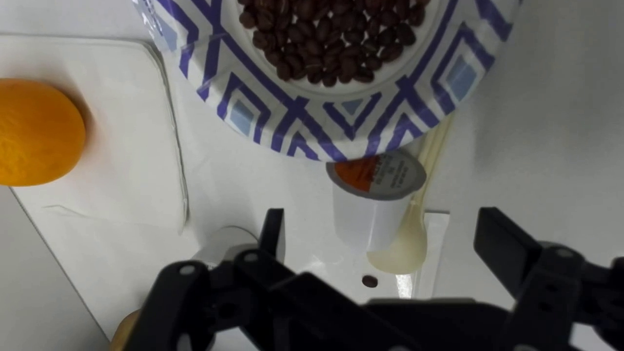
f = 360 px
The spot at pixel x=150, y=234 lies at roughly 272 mm from the camera.
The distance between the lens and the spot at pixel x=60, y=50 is 219 mm.
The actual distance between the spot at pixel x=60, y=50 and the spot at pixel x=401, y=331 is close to 250 mm.
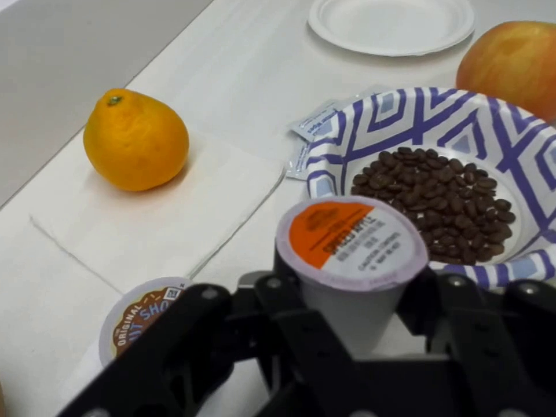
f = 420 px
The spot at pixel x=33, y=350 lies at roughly 221 mm from the camera.
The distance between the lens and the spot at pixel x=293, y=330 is 96 mm.
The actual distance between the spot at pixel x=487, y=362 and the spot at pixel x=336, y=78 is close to 313 mm.
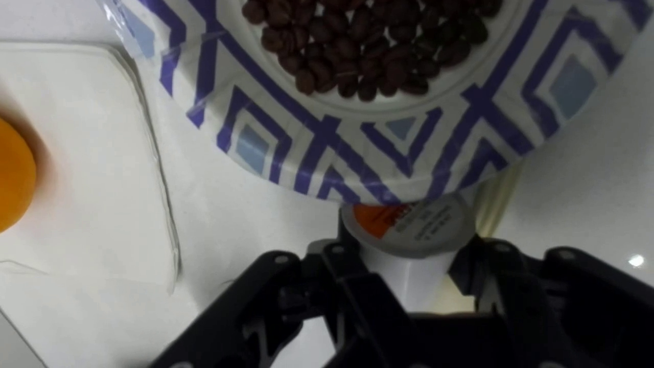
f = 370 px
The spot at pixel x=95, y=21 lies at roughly 156 mm from the camera.
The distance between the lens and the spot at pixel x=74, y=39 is 161 mm.
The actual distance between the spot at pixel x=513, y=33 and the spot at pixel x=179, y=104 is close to 112 mm.
